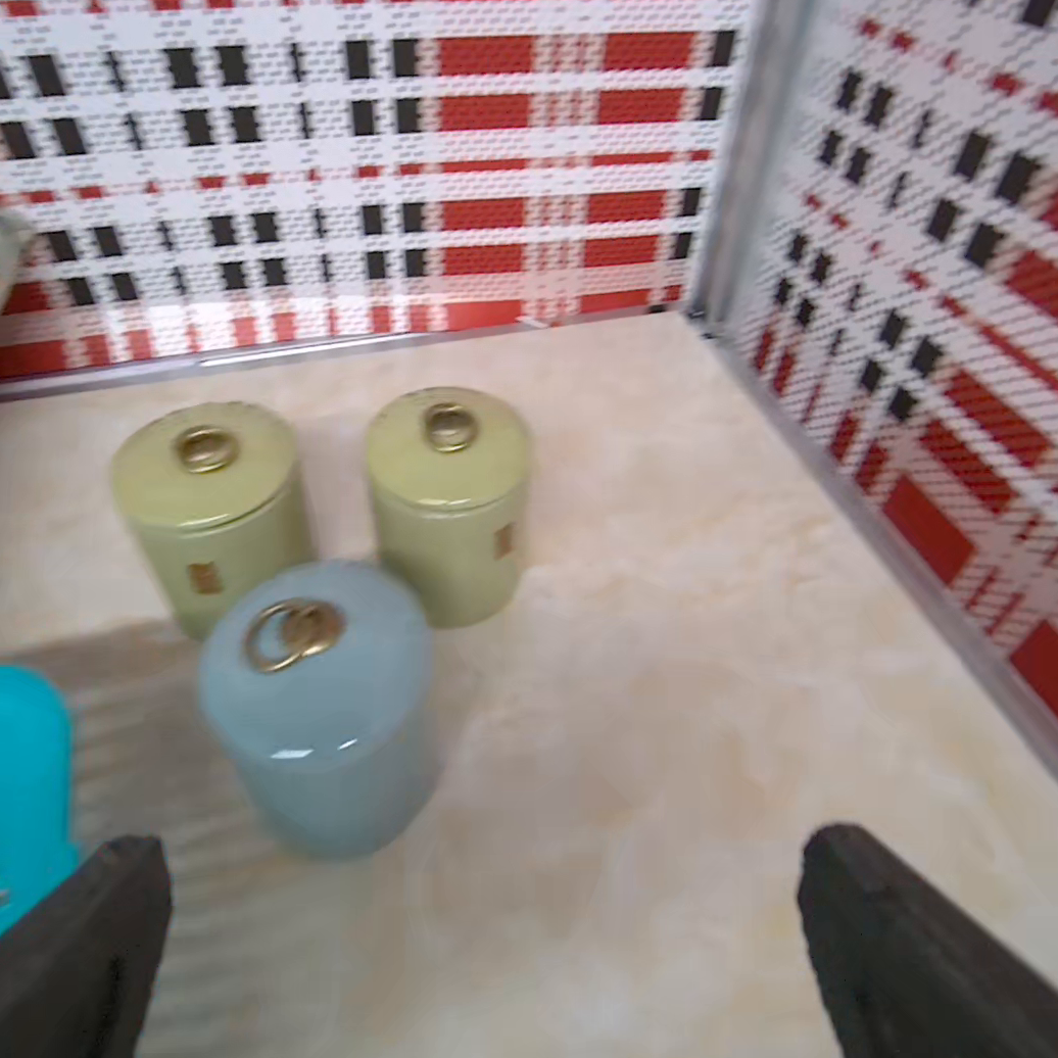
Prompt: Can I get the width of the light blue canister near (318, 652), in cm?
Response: about 7.4 cm

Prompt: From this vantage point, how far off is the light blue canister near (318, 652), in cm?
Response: about 24.0 cm

